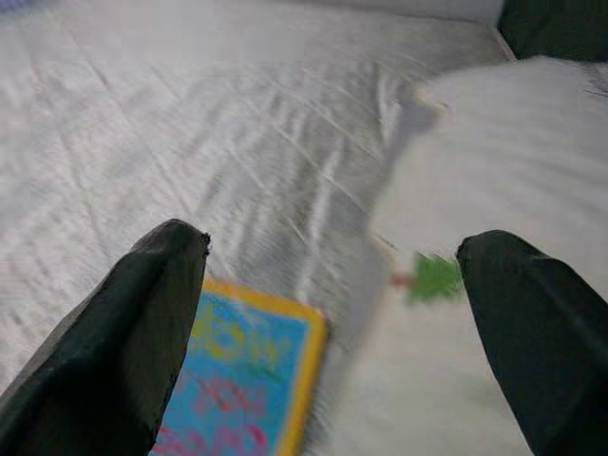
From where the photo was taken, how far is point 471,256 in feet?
0.325

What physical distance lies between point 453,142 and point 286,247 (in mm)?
194

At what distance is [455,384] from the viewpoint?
0.189m

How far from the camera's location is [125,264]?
0.235 ft

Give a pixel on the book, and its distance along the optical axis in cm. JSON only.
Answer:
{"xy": [243, 389], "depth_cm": 29.3}

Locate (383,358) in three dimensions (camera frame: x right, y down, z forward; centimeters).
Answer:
(4.5, 7.6, 21.9)

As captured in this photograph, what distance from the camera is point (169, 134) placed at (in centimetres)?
56.8

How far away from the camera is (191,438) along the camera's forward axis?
0.872 ft

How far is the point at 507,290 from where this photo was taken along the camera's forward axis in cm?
8.1

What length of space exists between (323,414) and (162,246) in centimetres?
25.3

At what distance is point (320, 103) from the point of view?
680mm

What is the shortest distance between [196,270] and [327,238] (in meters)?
0.341

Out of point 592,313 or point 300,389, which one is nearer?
point 592,313

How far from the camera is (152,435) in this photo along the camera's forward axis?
72 mm

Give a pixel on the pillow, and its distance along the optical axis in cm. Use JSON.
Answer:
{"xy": [493, 181], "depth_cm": 26.6}

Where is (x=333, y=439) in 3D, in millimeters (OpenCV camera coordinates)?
(17, 121, 218)

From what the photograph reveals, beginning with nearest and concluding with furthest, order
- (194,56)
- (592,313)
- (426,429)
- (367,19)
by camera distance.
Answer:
(592,313) < (426,429) < (194,56) < (367,19)

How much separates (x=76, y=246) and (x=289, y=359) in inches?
9.78

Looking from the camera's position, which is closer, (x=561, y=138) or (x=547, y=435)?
(x=547, y=435)
